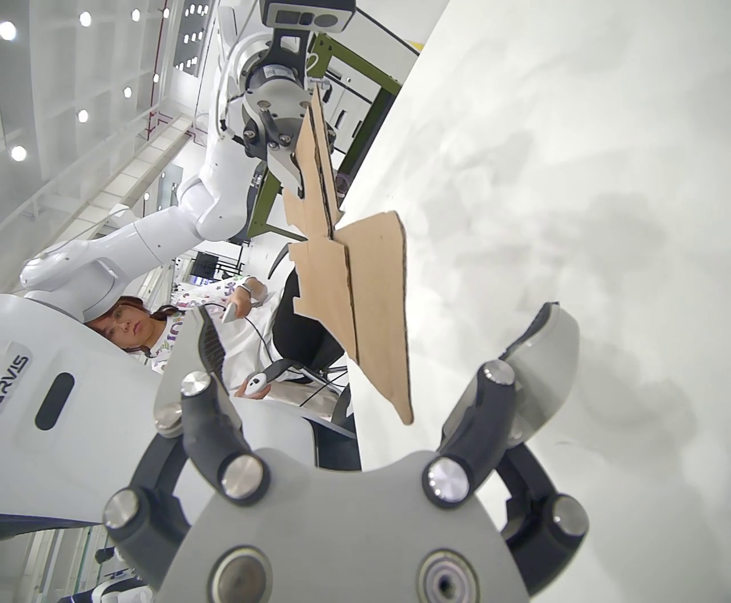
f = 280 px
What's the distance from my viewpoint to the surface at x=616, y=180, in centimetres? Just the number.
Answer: 19.0
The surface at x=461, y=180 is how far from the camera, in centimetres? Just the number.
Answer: 34.7
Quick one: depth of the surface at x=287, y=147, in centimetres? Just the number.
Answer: 23.1
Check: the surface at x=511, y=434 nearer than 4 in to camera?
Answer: yep
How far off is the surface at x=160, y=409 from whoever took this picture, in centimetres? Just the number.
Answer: 7.9
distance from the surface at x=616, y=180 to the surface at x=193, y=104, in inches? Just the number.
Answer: 312.2
